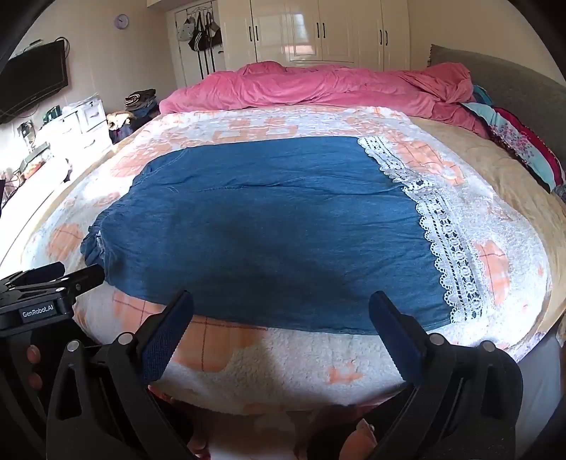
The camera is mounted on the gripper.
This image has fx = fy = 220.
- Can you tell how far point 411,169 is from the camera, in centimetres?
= 32.0
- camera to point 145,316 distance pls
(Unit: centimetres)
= 17.8
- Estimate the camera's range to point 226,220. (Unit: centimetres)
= 24.2
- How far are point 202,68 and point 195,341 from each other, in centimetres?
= 363.2
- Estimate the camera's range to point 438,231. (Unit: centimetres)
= 19.7
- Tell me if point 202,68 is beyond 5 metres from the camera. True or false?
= False
